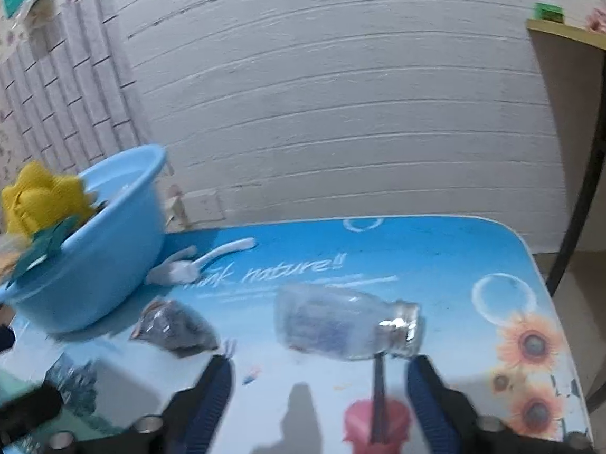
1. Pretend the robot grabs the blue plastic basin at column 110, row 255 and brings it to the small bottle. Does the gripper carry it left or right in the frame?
Right.
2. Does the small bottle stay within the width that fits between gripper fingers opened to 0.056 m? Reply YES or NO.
YES.
